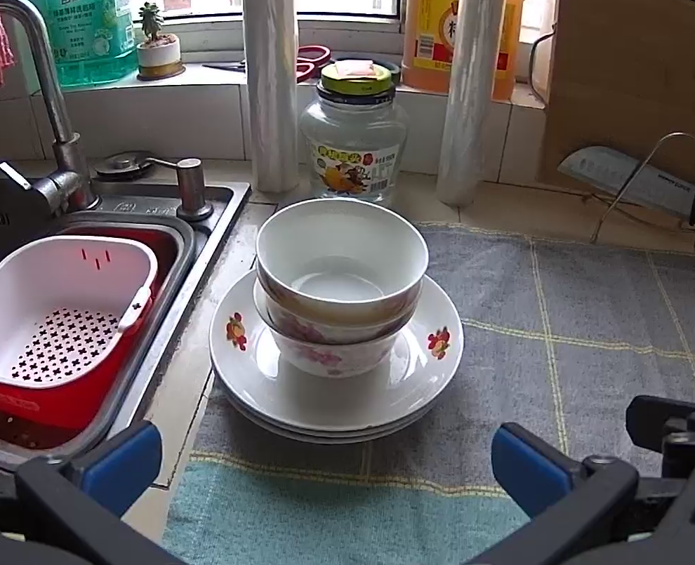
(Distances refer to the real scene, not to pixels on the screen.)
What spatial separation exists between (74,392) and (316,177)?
0.34 m

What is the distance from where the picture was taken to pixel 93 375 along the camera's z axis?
0.37m

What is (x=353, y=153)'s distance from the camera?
52.1cm

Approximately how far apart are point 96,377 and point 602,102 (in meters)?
0.56

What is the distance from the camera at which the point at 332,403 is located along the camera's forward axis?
34.5 centimetres

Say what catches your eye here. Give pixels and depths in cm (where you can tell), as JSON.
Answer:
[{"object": "cutting board", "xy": [670, 92], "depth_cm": 47.8}, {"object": "white colander", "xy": [53, 309], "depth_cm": 52.7}, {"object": "glass jar", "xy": [354, 148]}, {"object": "grey checked towel", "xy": [614, 309], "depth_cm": 46.4}]

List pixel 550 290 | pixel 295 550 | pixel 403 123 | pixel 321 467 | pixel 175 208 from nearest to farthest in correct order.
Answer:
1. pixel 295 550
2. pixel 321 467
3. pixel 550 290
4. pixel 403 123
5. pixel 175 208

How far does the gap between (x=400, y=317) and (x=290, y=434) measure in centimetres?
10.0

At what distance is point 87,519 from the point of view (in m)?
0.07

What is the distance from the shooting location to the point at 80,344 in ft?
1.61

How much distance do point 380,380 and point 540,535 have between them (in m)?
0.30

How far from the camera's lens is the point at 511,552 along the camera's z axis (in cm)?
6.1

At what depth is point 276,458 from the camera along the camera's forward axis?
0.33m

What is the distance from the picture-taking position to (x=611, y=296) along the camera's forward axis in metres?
0.48

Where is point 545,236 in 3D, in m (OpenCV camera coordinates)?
(0.220, -0.052, 0.554)

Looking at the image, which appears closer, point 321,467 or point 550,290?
point 321,467

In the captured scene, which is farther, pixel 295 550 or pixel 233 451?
pixel 233 451

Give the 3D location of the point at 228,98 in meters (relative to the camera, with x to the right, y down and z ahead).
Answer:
(-0.148, -0.233, 0.621)
